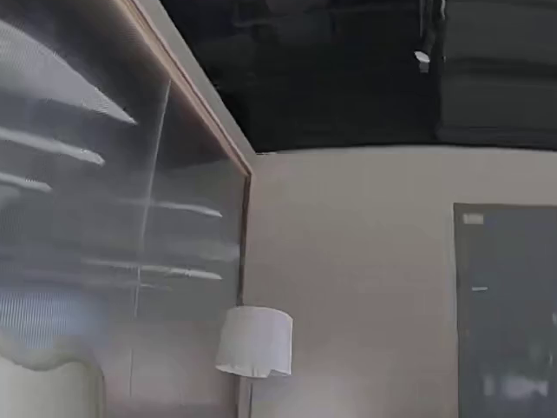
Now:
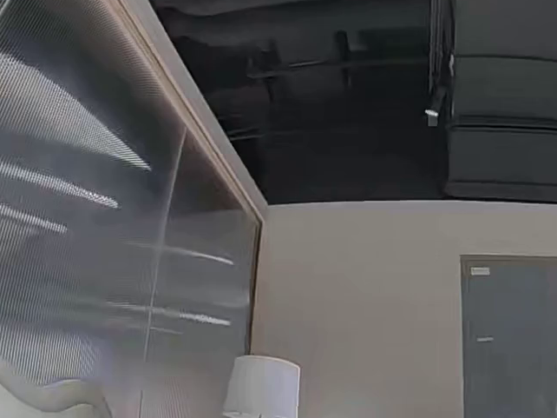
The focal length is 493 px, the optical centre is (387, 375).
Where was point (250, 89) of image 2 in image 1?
[236, 38]
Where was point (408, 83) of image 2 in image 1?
[398, 28]
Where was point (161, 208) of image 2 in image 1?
[148, 161]
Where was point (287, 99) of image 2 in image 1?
[275, 48]
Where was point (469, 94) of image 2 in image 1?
[461, 38]
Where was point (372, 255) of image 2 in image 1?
[363, 203]
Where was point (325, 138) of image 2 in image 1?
[314, 86]
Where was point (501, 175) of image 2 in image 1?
[494, 123]
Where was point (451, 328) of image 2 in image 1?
[444, 276]
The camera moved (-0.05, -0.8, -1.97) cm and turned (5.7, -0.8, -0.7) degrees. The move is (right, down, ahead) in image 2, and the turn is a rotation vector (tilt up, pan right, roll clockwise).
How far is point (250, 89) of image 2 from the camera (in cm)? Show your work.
Same point in image 1: (236, 38)
Lens distortion: too large to triangulate
Depth ≈ 335.3 cm
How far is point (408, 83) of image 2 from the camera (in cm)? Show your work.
Same point in image 1: (398, 28)
Lens distortion: too large to triangulate
Depth ≈ 330.6 cm
